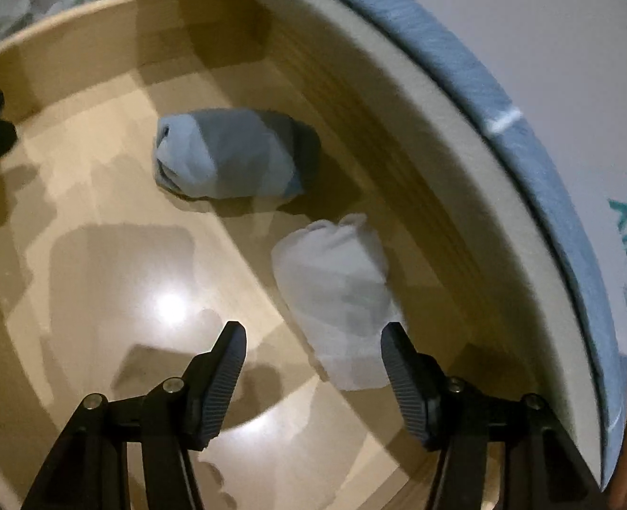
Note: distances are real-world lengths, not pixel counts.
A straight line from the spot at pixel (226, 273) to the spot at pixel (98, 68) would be 19.4 centimeters long.
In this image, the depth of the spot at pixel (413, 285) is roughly 21.2 centimeters.
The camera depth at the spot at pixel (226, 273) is 16.2 centimeters.
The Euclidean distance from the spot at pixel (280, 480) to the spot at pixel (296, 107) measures 27.3 centimeters.
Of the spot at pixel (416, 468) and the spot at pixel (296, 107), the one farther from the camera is the spot at pixel (296, 107).
